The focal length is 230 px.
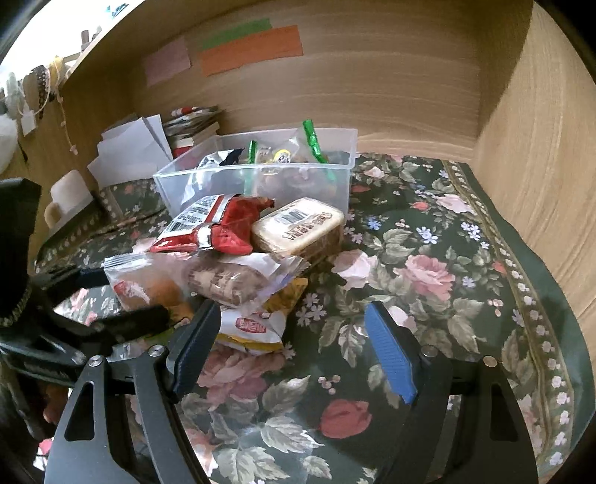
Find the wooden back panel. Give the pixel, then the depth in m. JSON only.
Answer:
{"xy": [373, 82], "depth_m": 0.296}

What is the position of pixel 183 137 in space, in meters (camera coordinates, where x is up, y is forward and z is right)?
(0.203, 0.362, -0.204)

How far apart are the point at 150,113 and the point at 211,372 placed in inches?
23.85

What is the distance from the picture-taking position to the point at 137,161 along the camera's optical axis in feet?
1.211

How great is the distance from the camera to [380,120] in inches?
13.37

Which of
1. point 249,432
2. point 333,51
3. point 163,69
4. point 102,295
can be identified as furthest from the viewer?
point 163,69

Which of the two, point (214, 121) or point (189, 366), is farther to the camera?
point (214, 121)

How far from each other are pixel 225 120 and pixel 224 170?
0.272 m

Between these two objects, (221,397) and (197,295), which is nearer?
(221,397)

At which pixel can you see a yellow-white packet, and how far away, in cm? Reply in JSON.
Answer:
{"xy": [253, 328], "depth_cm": 13.0}

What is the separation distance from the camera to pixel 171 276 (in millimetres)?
154

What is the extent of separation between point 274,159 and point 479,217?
0.875 ft

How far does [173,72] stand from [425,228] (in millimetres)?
565

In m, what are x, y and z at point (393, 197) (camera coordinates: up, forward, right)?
(0.064, 0.274, 0.130)

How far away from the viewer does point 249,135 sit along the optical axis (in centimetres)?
35.0

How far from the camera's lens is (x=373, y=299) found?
163mm

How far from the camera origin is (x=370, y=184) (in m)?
0.306

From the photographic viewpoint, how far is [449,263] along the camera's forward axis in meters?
0.180

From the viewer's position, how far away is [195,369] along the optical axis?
7.4 centimetres
